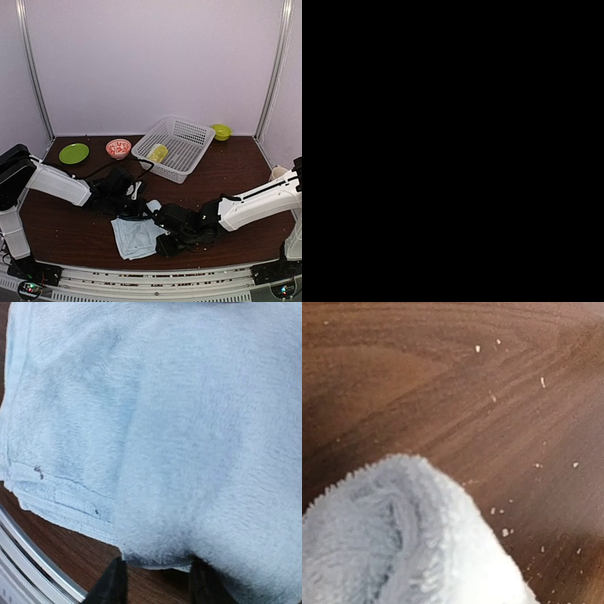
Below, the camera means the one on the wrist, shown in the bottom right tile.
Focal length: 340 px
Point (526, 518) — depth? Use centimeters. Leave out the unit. 18.0
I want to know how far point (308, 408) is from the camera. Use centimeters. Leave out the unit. 9.4
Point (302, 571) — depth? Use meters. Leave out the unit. 0.071
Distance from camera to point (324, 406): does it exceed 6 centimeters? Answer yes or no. yes
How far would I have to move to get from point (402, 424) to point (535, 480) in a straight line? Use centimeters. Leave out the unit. 9.9
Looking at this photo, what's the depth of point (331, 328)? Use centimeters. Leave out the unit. 10.2
